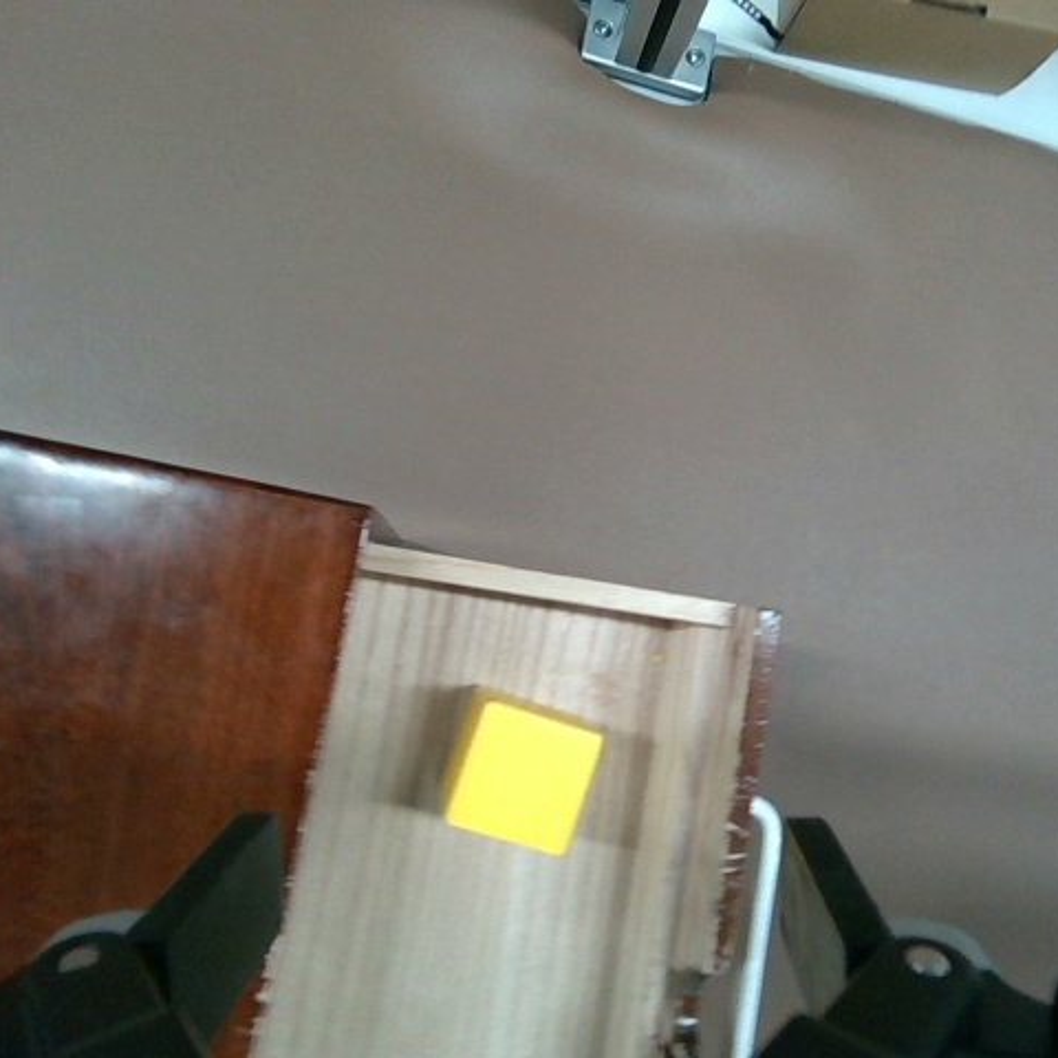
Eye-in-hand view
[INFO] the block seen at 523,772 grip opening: 5cm
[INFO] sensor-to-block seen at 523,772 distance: 33cm
